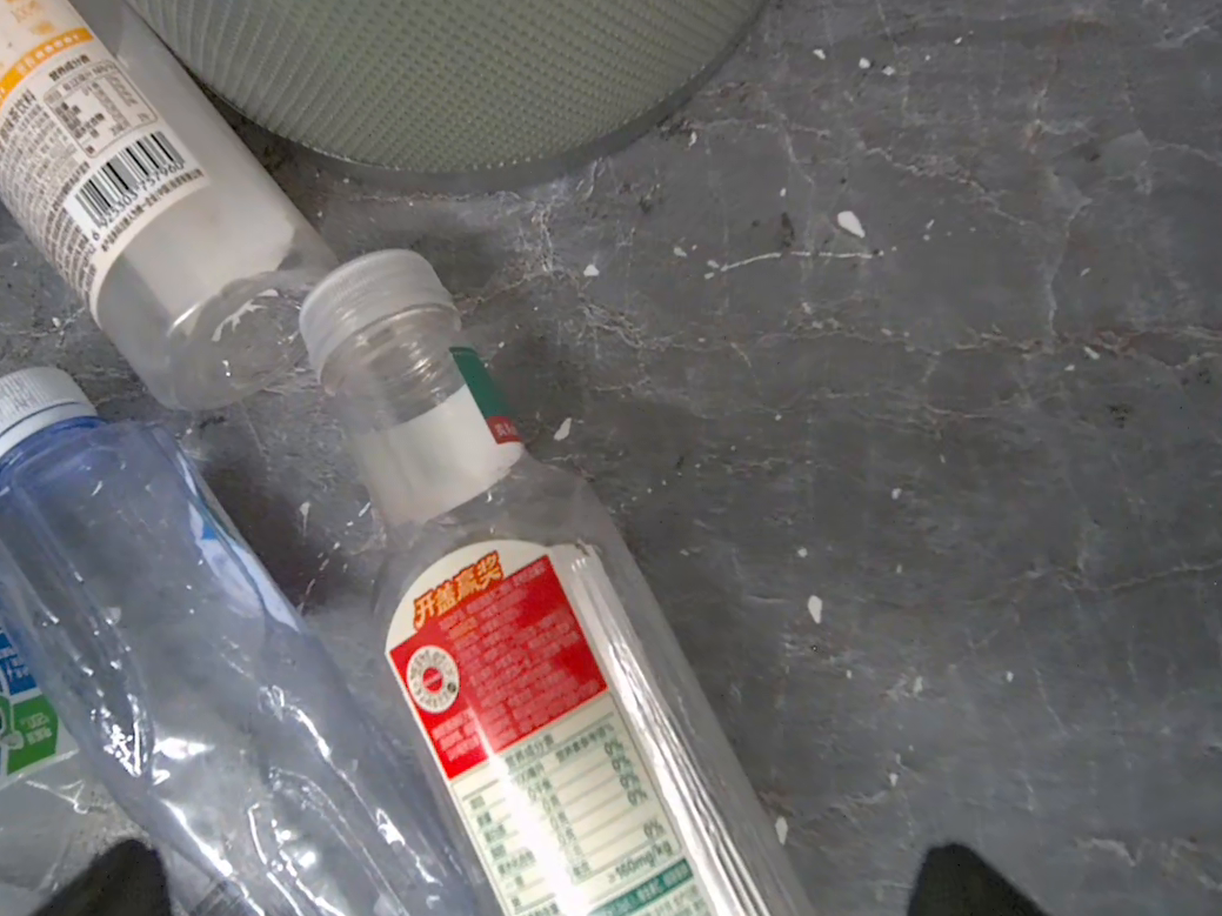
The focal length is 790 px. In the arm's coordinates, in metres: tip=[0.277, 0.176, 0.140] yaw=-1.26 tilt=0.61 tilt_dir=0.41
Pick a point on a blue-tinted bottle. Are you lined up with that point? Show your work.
Blue-tinted bottle: pixel (207, 649)
Going straight down, the gripper lands at: (556, 740)
Error right in the image ≈ -0.082 m
Error up in the image ≈ 0.014 m
Image right, in the arm's axes = (cos(yaw), sin(yaw)) = (cos(-1.26), sin(-1.26)) = (0.306, -0.952)
Image up, in the arm's axes = (-sin(yaw), cos(yaw)) = (0.952, 0.306)
Move = error right × image right + error up × image up = -0.082 × (0.306, -0.952) + 0.014 × (0.952, 0.306) = (-0.012, 0.082) m
Target = tip + move = (0.277, 0.176) + (-0.012, 0.082) = (0.265, 0.258) m
Distance to move = √((-0.012)² + 0.082²) = 0.083 m
Lined up (within 0.02 m)? 0.083 ≥ 0.02, so no
